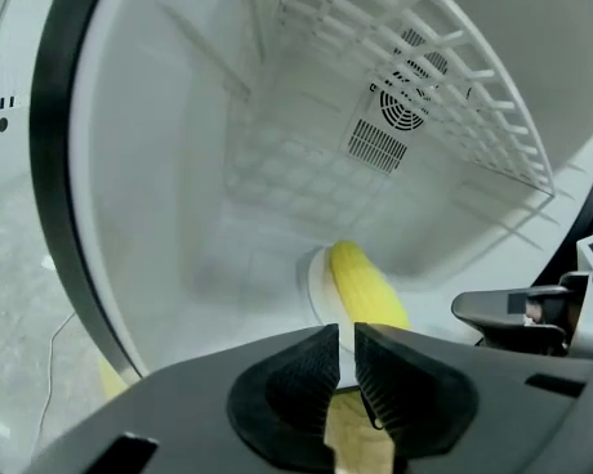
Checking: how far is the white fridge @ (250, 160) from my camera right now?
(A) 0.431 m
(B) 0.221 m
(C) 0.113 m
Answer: B
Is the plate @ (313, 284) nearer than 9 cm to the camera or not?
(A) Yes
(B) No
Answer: B
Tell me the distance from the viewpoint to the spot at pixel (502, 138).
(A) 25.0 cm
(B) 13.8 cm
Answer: B
